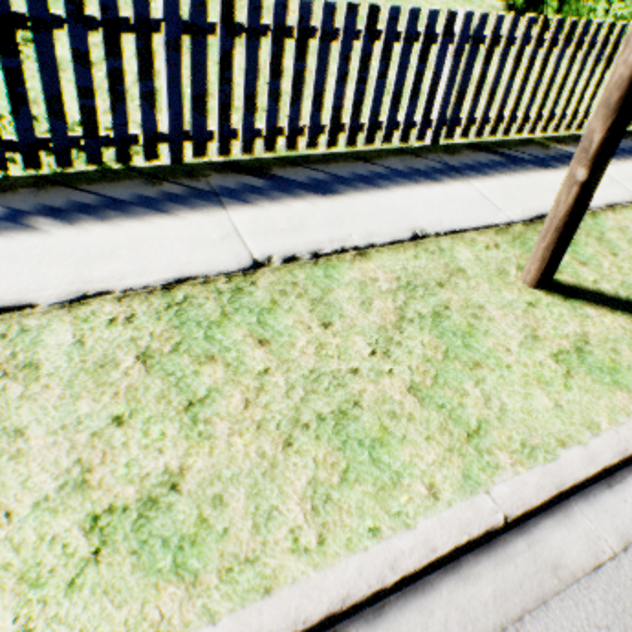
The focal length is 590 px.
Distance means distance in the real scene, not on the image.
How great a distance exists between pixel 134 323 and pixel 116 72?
1887 millimetres

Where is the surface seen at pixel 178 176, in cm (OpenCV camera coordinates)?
(-98, -104, 456)

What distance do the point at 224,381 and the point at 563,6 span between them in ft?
32.2

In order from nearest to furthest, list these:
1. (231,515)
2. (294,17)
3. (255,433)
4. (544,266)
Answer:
(231,515)
(255,433)
(544,266)
(294,17)

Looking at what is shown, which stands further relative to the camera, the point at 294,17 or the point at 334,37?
the point at 294,17

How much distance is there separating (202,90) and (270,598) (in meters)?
3.54

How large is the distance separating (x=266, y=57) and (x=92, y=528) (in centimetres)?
581

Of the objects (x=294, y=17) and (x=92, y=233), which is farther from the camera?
(x=294, y=17)

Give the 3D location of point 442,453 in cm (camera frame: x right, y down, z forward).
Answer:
(66, 70, 294)

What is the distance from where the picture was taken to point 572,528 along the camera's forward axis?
2.82 m

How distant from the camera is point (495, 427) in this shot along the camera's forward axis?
10.2ft

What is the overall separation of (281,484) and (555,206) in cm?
248

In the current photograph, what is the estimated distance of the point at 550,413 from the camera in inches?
126

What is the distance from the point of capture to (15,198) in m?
4.10

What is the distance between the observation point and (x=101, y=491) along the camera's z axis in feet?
8.68

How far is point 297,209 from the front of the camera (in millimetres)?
4442

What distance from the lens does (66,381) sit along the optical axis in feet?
10.0

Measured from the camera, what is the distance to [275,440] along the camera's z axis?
2.91 m

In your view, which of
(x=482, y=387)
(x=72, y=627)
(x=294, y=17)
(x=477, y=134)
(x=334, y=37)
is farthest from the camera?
(x=294, y=17)

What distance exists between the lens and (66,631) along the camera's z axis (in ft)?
7.37

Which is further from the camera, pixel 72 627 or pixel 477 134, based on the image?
pixel 477 134

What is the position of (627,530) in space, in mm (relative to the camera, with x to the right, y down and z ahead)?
(1614, 1110, 2833)

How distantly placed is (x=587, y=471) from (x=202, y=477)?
194 cm
